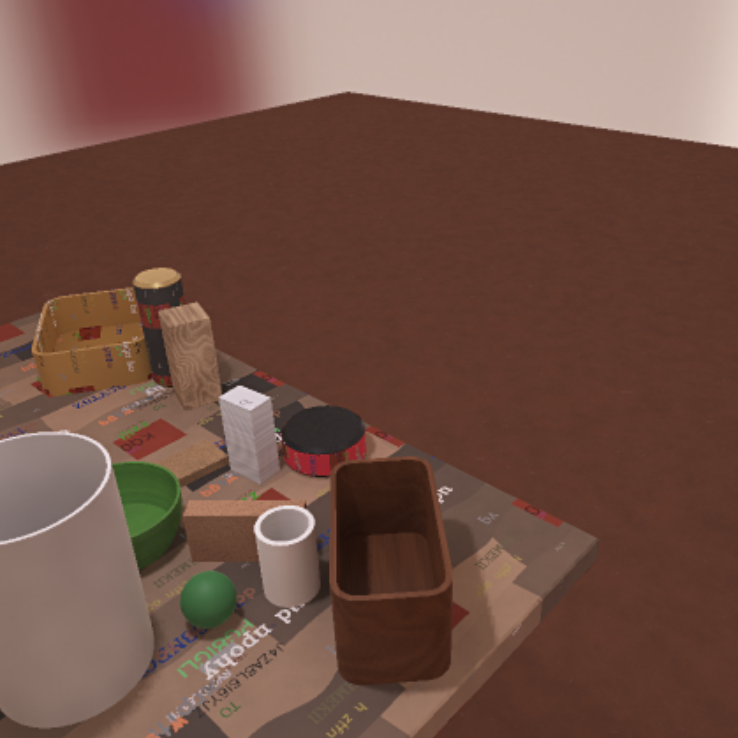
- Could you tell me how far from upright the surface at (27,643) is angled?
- 1°.
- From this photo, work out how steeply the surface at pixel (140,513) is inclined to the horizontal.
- 1°.
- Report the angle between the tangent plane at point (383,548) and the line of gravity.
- 90°.
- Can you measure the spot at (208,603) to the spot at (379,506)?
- 16.3 centimeters.
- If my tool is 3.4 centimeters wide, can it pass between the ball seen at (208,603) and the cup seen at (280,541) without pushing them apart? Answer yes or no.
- No.
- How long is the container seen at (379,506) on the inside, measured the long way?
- 14.6 centimeters.
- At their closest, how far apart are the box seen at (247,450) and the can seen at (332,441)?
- 0.9 centimeters.
